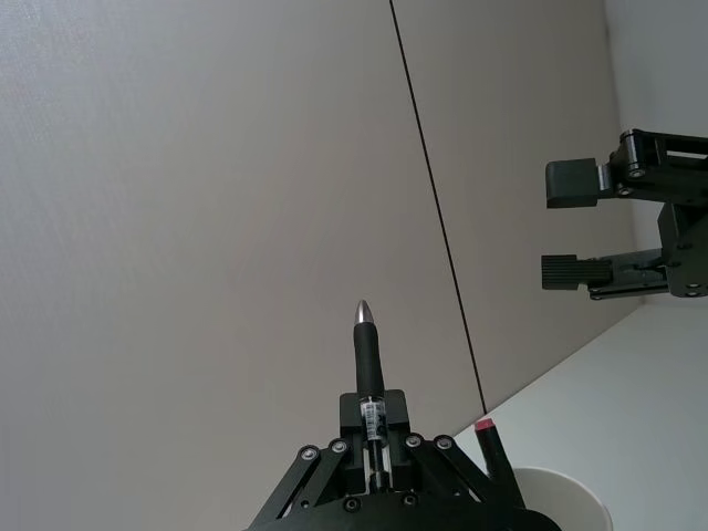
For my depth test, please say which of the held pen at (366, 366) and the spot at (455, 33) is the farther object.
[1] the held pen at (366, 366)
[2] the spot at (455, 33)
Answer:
2
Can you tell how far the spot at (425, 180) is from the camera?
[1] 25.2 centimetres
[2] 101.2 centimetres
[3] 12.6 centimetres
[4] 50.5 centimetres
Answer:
4
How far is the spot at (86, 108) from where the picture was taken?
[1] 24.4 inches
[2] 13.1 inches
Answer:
2
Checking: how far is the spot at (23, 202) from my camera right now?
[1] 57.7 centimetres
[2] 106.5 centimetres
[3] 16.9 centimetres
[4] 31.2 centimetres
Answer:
4
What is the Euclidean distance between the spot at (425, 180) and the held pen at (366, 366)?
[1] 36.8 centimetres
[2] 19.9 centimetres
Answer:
1
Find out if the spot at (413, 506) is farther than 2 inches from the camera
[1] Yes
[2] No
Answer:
1
